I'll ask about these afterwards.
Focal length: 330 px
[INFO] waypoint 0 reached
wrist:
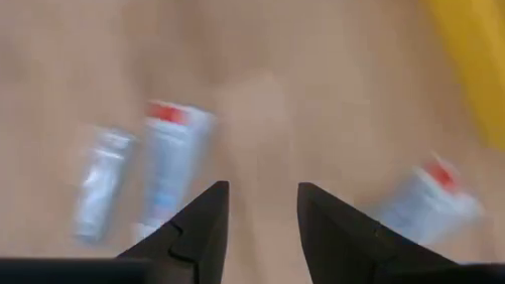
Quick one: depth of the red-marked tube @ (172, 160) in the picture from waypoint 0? approximately 0.202 m
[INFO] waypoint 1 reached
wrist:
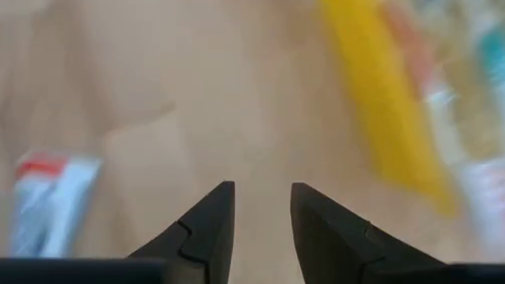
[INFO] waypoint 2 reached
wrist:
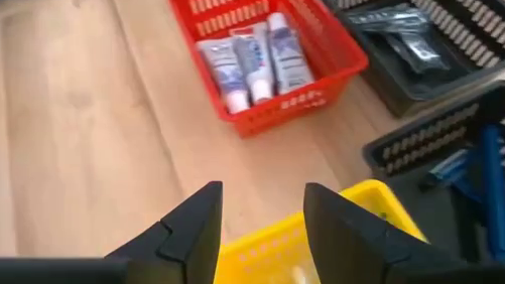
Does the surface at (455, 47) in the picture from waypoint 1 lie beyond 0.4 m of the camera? no
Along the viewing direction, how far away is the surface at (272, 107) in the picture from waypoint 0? approximately 0.208 m
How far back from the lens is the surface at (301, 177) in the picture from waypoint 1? approximately 0.195 m
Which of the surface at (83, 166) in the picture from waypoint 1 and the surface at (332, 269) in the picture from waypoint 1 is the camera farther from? the surface at (83, 166) in the picture from waypoint 1
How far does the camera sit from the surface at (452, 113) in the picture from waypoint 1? approximately 0.155 m
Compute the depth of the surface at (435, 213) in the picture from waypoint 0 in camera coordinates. approximately 0.194 m
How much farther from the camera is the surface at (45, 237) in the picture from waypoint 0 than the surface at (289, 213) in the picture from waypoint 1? 0.031 m
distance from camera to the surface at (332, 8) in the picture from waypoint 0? approximately 0.204 m
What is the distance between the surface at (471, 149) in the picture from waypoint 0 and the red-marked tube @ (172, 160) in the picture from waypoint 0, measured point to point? approximately 0.180 m
